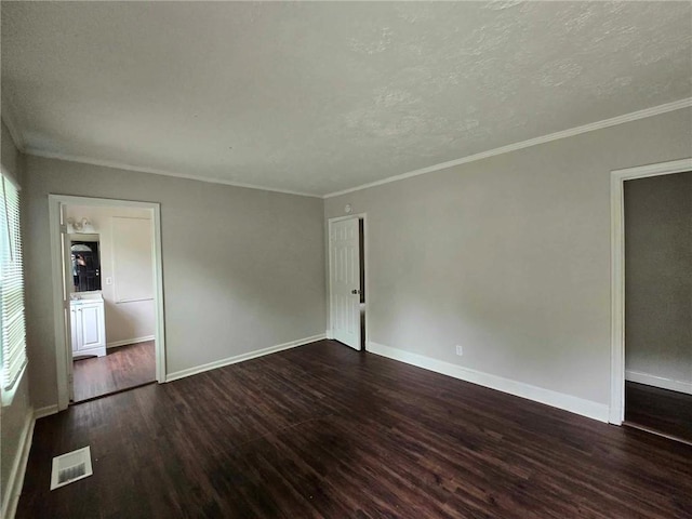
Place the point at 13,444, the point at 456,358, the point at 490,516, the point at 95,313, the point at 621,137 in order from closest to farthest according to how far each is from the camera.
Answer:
the point at 490,516
the point at 13,444
the point at 621,137
the point at 456,358
the point at 95,313

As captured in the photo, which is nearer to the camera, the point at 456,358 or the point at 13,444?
the point at 13,444

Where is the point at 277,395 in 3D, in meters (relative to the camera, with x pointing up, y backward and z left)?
(-1.53, -3.29, 0.78)

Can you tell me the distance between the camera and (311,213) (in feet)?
17.2

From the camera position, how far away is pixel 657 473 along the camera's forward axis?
2016mm

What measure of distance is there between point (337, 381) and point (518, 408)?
1949 millimetres

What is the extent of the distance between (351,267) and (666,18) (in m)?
3.93

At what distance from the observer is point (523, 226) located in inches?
120

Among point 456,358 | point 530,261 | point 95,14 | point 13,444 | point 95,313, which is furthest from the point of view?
point 95,313

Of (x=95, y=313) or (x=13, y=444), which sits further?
(x=95, y=313)

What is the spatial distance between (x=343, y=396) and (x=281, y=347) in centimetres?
189

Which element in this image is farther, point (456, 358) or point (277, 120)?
point (456, 358)

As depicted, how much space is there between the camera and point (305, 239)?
16.9 feet

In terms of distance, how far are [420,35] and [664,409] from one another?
3.96 metres

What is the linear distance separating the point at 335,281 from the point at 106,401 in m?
3.37

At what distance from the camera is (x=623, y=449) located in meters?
2.25

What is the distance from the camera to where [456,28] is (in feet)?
4.64

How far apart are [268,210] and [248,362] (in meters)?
2.35

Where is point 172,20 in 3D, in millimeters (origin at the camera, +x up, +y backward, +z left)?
(1076, -1308, 780)

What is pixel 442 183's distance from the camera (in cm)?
369

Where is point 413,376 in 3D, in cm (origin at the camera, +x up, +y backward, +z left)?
(-148, -368, -86)

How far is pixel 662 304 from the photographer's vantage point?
129 inches

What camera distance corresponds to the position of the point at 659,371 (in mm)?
3291
